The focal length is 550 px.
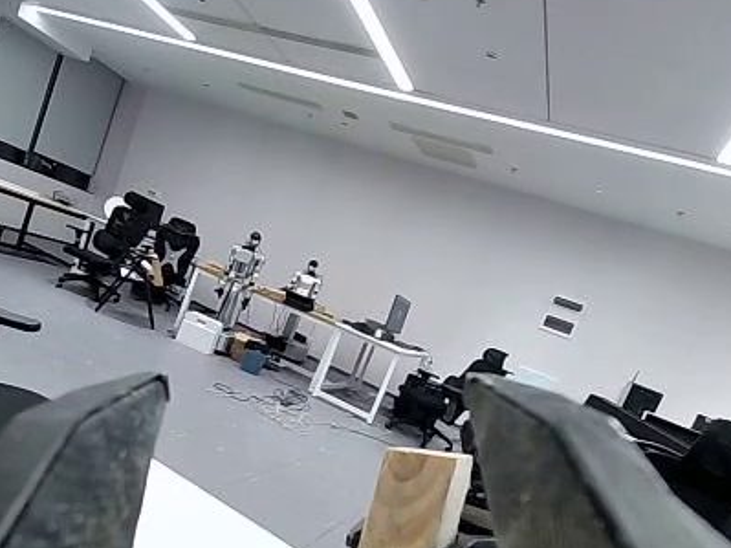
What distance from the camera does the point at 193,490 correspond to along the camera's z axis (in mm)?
675

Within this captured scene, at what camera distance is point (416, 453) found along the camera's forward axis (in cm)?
24.7

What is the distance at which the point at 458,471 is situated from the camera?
242 millimetres

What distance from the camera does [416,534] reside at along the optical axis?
233mm

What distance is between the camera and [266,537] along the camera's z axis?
0.642 metres

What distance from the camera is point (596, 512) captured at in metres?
0.062
